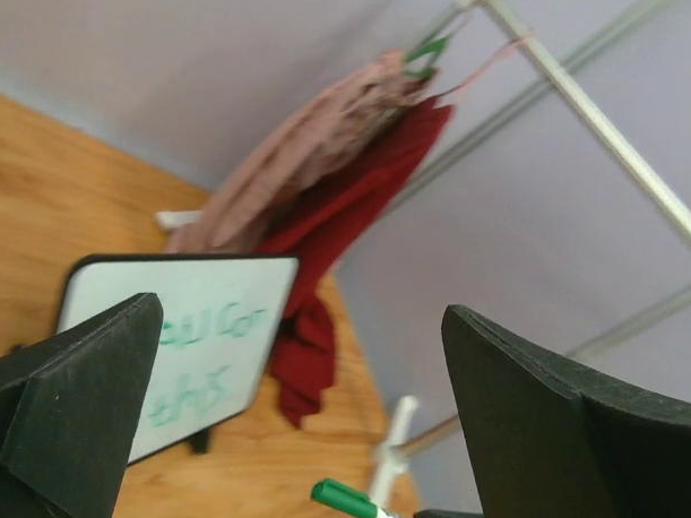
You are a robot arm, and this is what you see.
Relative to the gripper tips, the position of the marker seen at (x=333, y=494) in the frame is lower.
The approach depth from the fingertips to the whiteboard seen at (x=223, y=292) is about 19.1 cm.
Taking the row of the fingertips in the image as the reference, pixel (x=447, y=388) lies below it.
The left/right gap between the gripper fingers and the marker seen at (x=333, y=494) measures 1.8 cm to the right.
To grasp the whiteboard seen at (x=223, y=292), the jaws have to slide left.
